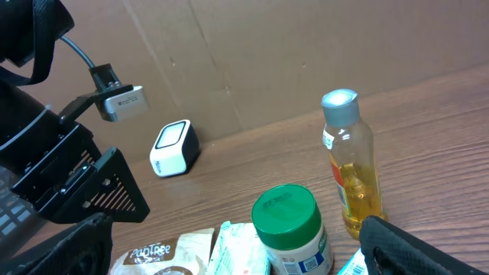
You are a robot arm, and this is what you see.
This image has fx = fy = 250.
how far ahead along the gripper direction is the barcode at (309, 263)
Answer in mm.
Approx. 89 mm

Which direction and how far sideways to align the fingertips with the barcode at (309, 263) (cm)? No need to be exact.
6 cm to the right

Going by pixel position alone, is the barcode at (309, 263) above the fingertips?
No

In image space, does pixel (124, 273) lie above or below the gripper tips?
Below

